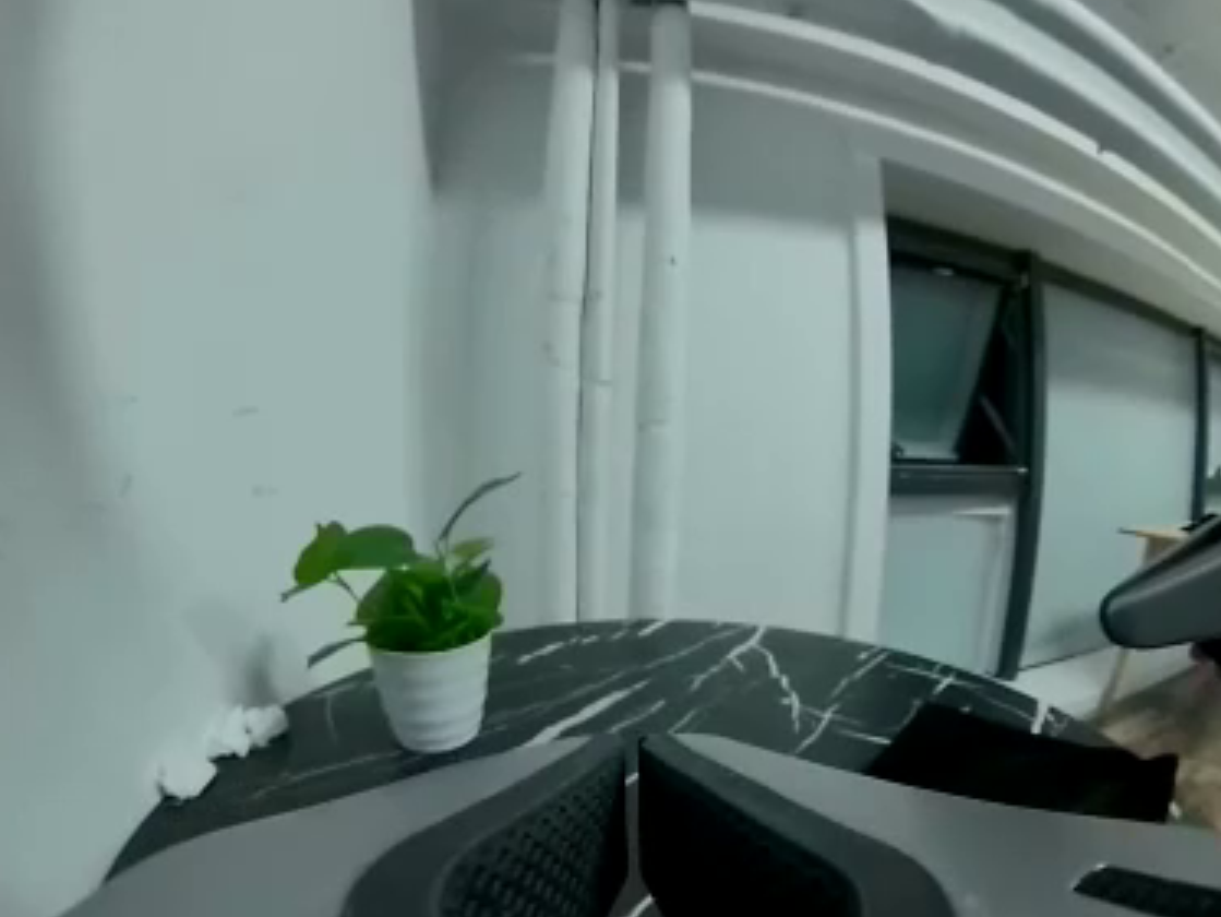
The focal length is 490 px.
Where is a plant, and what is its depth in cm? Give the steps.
Position in the image: (427, 604)
Opposite edges: (398, 527), (430, 651)
Apparent size = √((430 − 398)² + (651 − 527)²) = 128 px
Actual size ≈ 9.8 cm
Depth = focal length × actual size ÷ apparent size = 490 × 9.8 ÷ 128 = 37.5 cm
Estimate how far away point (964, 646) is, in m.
1.629
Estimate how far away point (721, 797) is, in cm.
7.7
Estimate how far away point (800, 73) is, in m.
1.017
